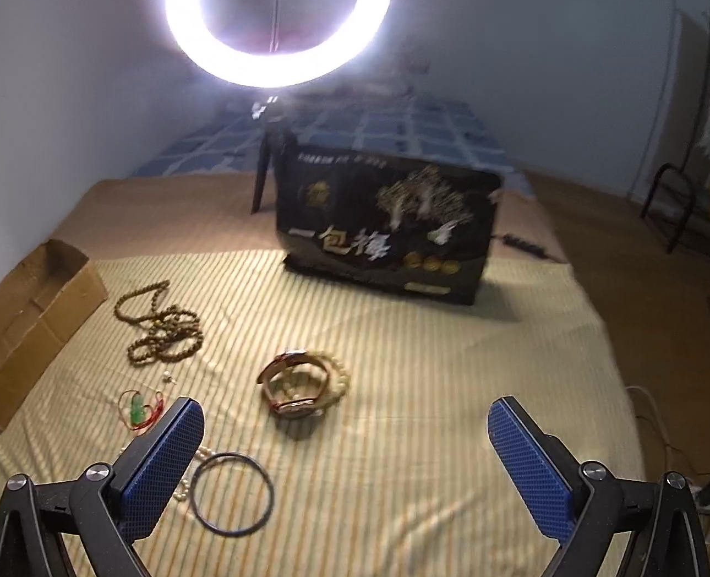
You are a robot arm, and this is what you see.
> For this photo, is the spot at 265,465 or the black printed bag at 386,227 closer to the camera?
In this photo, of the spot at 265,465 and the black printed bag at 386,227, the one closer to the camera is the spot at 265,465.
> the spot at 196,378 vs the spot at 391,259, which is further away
Between the spot at 391,259 and the spot at 196,378, the one that lies farther from the camera is the spot at 391,259.
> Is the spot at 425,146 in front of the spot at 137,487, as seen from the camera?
No.
